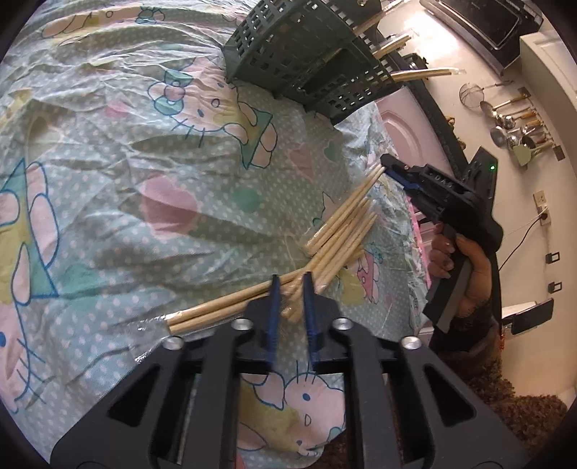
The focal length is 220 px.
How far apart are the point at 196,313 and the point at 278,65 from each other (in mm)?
206

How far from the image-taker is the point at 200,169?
0.399 feet

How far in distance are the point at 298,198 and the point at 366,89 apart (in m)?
0.172

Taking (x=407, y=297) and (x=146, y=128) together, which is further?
(x=407, y=297)

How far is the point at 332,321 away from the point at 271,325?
2.4 centimetres

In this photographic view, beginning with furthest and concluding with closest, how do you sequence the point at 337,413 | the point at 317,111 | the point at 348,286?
1. the point at 317,111
2. the point at 348,286
3. the point at 337,413

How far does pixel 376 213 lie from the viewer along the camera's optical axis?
0.916 ft

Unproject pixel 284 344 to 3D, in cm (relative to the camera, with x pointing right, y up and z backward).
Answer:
(-0.2, -7.3, -12.9)

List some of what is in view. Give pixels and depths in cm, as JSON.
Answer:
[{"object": "rack", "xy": [307, 54], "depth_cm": 15.4}]

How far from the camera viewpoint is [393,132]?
57.7cm

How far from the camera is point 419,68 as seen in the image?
0.833m

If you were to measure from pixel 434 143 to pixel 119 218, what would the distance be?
670 mm

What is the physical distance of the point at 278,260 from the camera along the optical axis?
0.475 ft

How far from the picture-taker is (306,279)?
120mm

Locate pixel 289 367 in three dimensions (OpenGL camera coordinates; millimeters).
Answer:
(1, -89, -125)

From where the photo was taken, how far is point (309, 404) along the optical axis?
0.403 feet

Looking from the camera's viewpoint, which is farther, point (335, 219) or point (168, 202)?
point (335, 219)

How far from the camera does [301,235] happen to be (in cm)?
16.7
